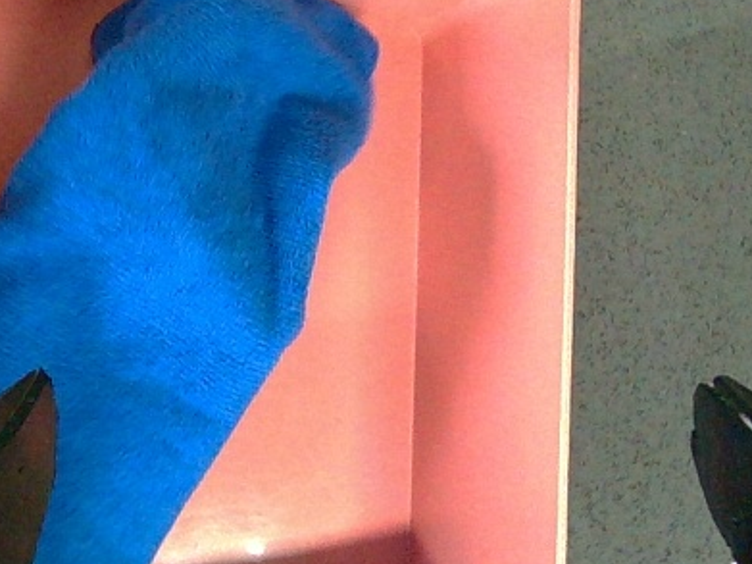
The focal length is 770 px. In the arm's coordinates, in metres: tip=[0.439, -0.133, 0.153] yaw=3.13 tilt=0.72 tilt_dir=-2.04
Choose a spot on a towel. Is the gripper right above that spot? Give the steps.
Towel: at (166, 276)
Where the gripper would land: (139, 339)
Offset right in the image ≈ 0.007 m
Offset up in the image ≈ 0.021 m
Image right, in the arm's axes = (cos(yaw), sin(yaw)) = (cos(3.13), sin(3.13)) = (-1.000, 0.012)
Image up, in the arm's axes = (-sin(yaw), cos(yaw)) = (-0.012, -1.000)
Move = offset right · image right + offset up · image up = 0.007 · (-1.000, 0.012) + 0.021 · (-0.012, -1.000) = (-0.007, -0.021) m
New position = tip + move = (0.439, -0.133) + (-0.007, -0.021) = (0.432, -0.154) m
Length of the move = √((-0.007)² + (-0.021)²) = 0.022 m
Lined up (within 0.02 m)? 0.022 ≥ 0.02, so no
